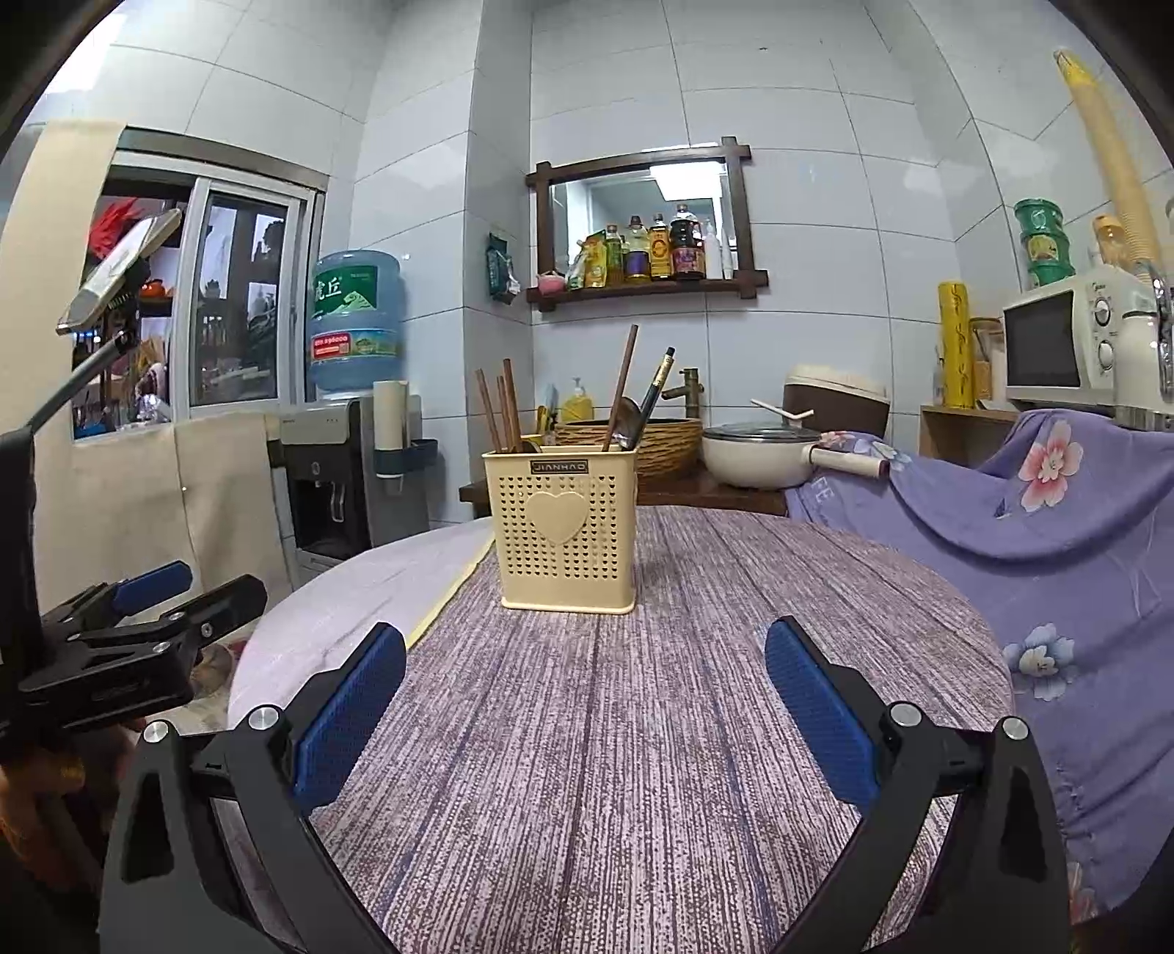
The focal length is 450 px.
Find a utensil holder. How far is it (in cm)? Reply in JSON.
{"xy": [564, 505], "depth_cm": 40.7}
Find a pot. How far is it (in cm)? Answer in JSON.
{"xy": [743, 455], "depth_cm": 90.7}
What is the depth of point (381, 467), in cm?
101.8
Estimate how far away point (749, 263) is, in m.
1.170
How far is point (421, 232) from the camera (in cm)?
110.3
